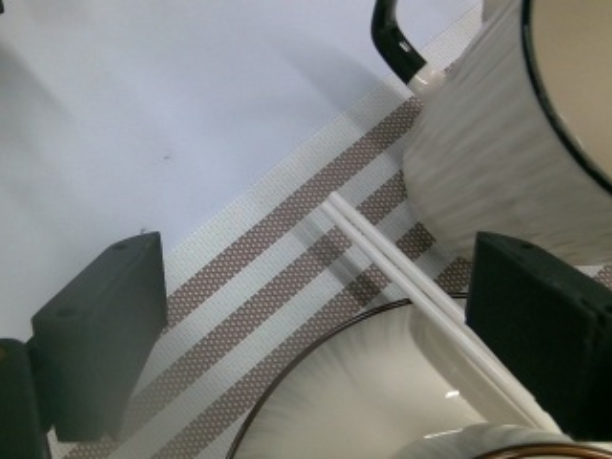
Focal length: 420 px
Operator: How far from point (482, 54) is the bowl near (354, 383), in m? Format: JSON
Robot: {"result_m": 0.121}
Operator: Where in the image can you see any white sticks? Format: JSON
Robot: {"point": [412, 287]}
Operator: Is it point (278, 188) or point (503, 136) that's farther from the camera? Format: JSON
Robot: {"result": "point (278, 188)"}
